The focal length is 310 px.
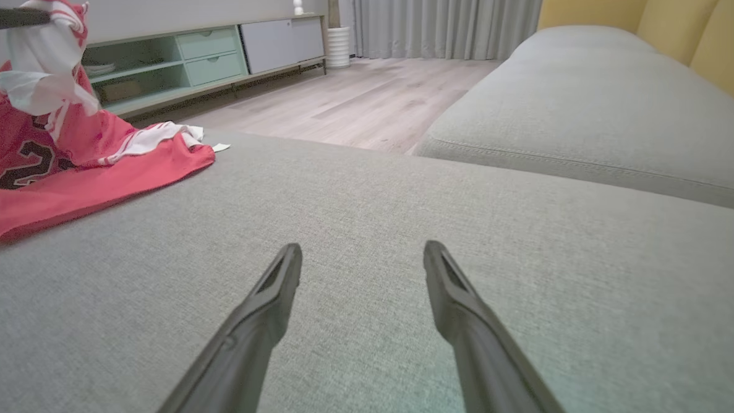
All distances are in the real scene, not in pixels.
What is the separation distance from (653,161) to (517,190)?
265 millimetres

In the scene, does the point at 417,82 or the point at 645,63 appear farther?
the point at 417,82

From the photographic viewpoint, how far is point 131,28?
1823 millimetres

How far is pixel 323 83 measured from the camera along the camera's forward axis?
2.621 m

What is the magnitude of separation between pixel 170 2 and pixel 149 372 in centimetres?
259.9

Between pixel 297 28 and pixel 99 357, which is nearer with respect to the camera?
pixel 99 357

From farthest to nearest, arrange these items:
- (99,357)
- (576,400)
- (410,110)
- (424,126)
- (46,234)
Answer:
(410,110) → (424,126) → (46,234) → (99,357) → (576,400)

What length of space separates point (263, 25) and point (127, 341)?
8.362 ft

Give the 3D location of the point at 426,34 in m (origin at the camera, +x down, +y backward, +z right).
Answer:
(-1.832, -3.375, 0.629)

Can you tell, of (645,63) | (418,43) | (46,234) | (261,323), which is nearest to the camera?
(261,323)

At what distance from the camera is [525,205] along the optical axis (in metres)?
0.239

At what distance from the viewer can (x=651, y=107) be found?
49.6 cm

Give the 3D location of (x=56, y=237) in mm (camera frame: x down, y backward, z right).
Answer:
(26, -239, -261)

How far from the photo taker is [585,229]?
20.9 centimetres

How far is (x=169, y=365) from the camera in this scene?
138 mm

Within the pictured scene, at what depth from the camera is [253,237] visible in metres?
0.216

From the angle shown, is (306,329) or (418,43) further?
(418,43)

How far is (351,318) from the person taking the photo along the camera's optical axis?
0.153 m

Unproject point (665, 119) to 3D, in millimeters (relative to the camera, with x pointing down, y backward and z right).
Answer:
(-131, -457, 443)

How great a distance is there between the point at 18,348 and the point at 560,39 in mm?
1753

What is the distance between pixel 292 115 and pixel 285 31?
38.47 inches

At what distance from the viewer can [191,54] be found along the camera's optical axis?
1.849m

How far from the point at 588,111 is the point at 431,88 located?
192.5 centimetres
